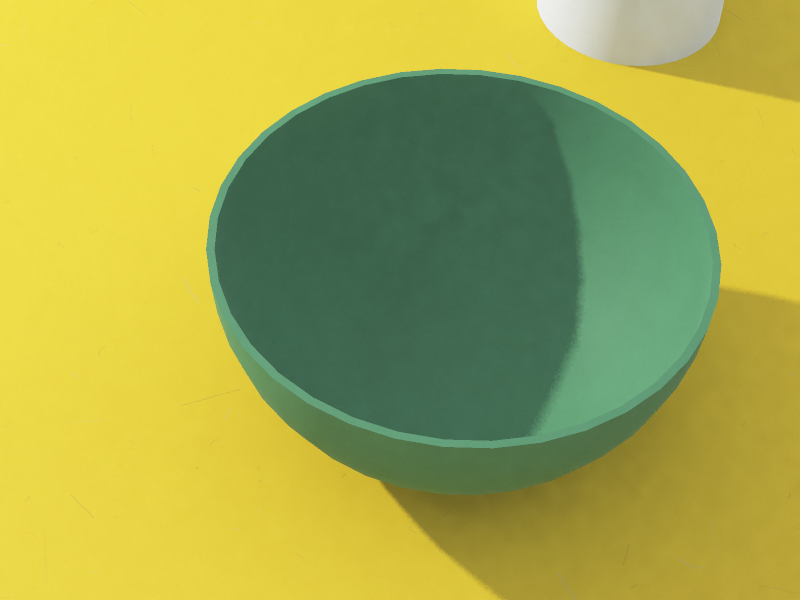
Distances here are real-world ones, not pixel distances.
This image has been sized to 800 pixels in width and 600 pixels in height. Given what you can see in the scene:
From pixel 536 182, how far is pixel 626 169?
0.042m

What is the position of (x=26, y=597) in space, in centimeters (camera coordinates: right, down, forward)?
(-13.1, 10.5, 62.1)

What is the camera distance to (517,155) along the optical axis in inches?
27.86

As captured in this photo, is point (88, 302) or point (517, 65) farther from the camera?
point (517, 65)

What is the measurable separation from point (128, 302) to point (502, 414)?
0.159m

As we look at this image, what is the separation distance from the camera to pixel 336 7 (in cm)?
83.7

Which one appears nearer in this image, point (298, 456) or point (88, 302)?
point (298, 456)

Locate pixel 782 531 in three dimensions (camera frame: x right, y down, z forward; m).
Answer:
(0.141, 0.085, 0.650)

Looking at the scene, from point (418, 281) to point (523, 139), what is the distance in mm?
71

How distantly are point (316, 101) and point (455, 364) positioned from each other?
0.116 meters

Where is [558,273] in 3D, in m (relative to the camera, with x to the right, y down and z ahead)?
(0.064, -0.011, 0.708)

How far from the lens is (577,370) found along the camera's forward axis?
2.253ft

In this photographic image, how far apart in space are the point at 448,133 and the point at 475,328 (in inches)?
3.10

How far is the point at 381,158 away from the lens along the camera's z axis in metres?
0.706

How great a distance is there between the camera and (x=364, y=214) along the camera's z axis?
709 mm

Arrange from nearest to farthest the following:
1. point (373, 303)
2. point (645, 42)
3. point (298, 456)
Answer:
point (298, 456) → point (373, 303) → point (645, 42)

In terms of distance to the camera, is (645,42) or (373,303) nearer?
(373,303)

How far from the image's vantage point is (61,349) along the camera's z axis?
69.5 centimetres

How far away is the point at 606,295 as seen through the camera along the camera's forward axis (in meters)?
0.694

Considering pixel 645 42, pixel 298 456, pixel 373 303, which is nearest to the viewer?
pixel 298 456

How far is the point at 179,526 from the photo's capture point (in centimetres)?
64.2

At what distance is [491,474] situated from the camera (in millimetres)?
586

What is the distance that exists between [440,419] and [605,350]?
0.230 feet
